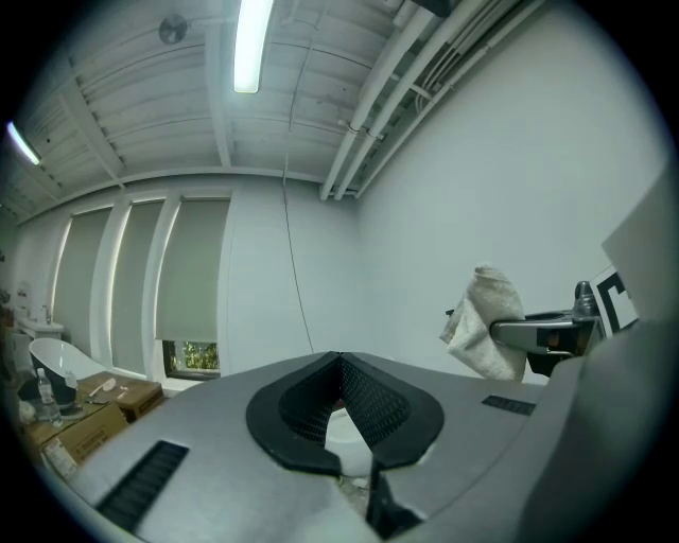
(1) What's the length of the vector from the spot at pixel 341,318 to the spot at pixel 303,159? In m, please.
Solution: 1.98
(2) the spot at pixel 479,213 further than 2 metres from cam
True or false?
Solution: False
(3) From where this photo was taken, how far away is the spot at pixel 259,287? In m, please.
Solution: 1.52
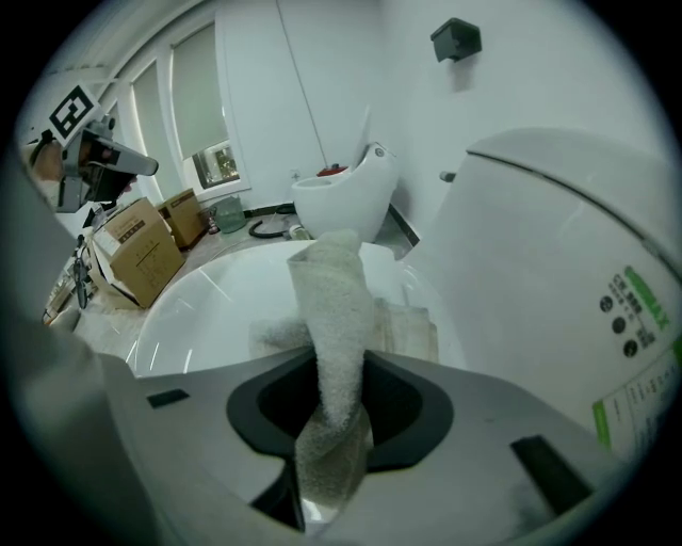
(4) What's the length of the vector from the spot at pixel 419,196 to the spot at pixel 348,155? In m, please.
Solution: 0.91
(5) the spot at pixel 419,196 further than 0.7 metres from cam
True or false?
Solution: True
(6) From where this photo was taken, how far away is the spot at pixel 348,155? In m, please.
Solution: 1.41
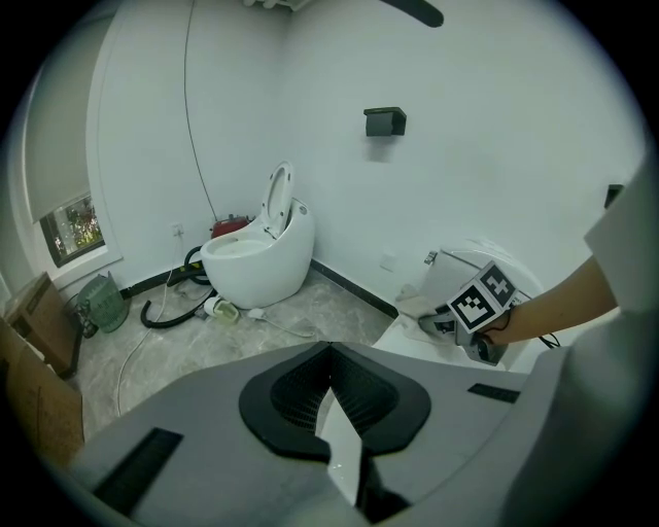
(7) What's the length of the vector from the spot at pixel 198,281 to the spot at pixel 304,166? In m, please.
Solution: 1.26
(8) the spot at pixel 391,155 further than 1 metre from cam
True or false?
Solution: False
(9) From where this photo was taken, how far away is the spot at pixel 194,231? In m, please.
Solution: 1.08
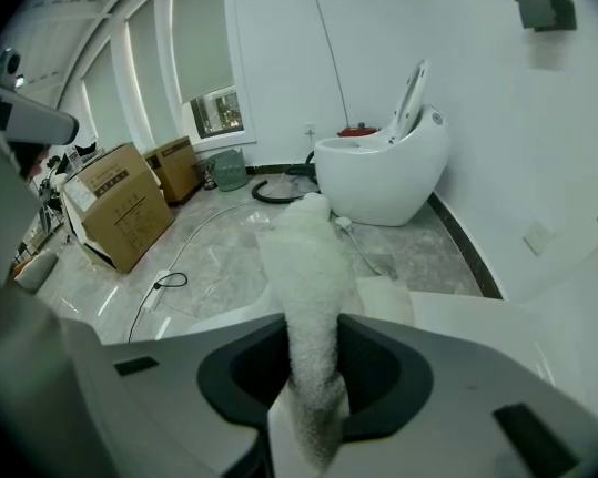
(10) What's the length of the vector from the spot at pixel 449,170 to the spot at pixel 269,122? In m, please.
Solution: 1.51
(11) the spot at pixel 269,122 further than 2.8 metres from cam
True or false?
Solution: False
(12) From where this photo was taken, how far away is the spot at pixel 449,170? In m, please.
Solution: 0.72
